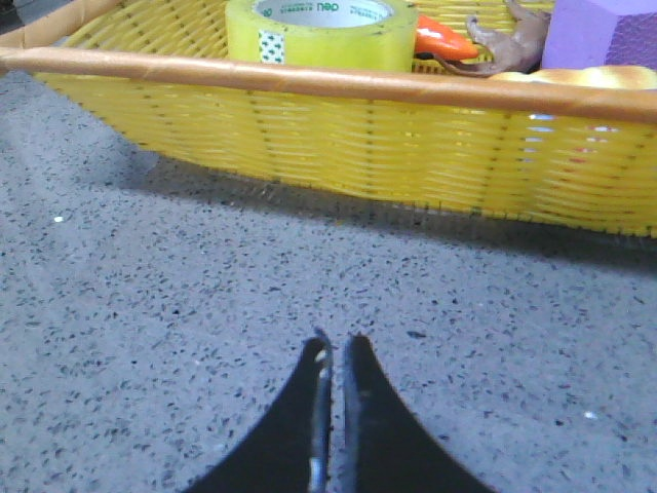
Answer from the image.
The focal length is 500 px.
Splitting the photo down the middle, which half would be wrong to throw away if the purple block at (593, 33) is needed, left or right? right
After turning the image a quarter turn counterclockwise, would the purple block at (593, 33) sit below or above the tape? above
